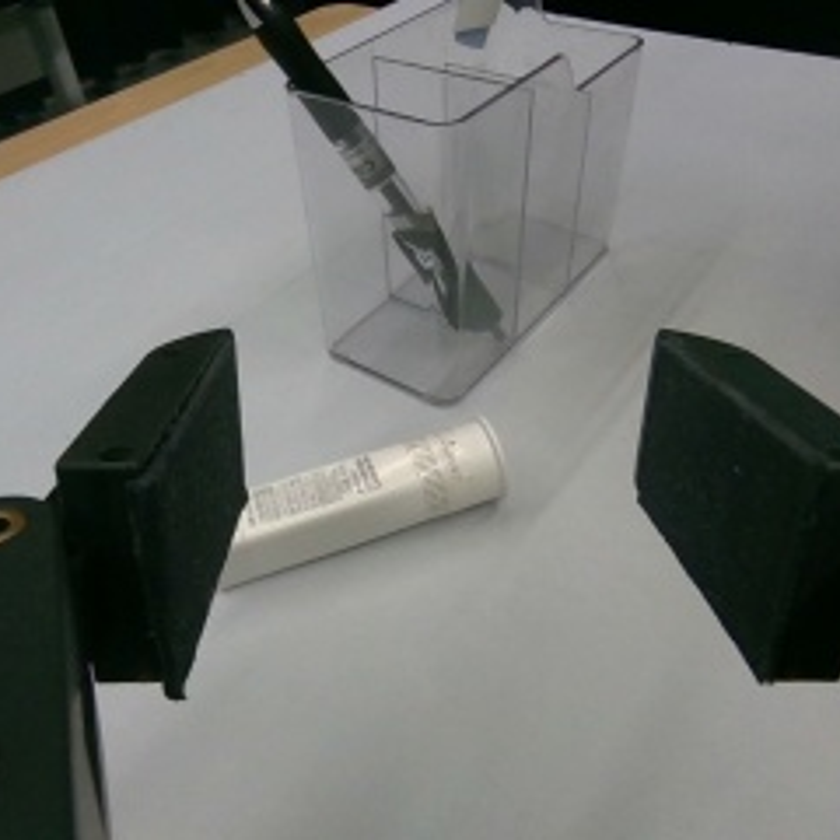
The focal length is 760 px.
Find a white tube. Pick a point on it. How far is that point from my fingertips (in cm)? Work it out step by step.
Where the fingertips would meet: pixel (422, 387), depth ≈ 10.8 cm
White tube: pixel (376, 495), depth ≈ 21.4 cm
Forward = object depth − fingertip depth = 21.4 − 10.8 = 10.6 cm
Right of the fingertips ≈ -0.8 cm
Down from the fingertips ≈ 2.6 cm
Straight-line distance = √(forward² + right² + down²) = √(10.6² + (-0.8)² + 2.6²) = 10.9 cm
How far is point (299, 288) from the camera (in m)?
0.328
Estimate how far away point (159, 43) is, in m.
2.230
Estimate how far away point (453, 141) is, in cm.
19.8
